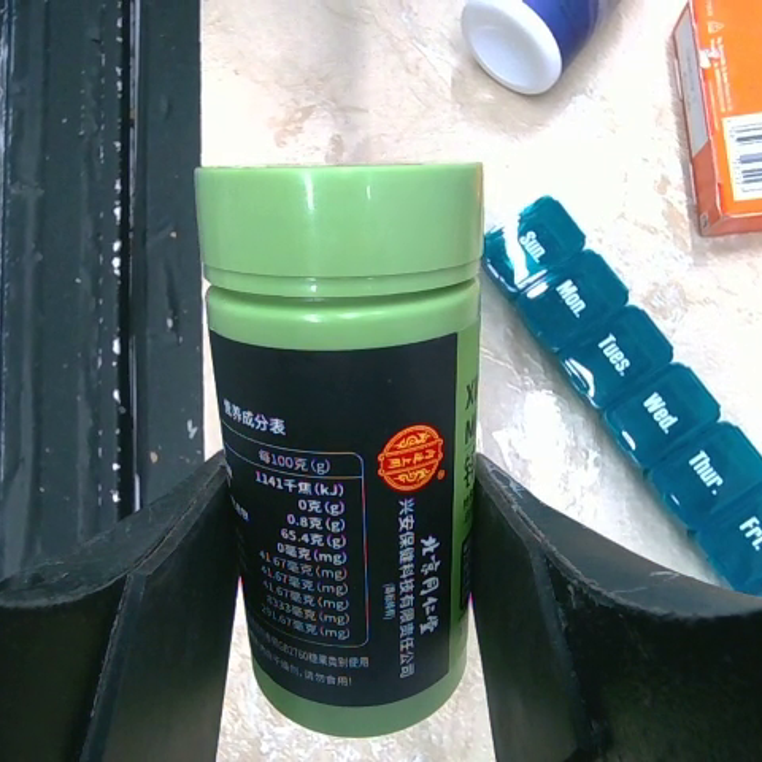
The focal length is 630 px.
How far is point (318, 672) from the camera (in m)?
0.118
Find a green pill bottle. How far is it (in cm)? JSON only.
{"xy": [343, 269], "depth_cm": 9.0}
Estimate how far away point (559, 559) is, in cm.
8.3
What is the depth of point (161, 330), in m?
0.303
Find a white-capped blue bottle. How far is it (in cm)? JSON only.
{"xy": [524, 43], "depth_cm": 25.2}
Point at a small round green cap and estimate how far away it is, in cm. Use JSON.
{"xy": [392, 229], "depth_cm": 8.9}
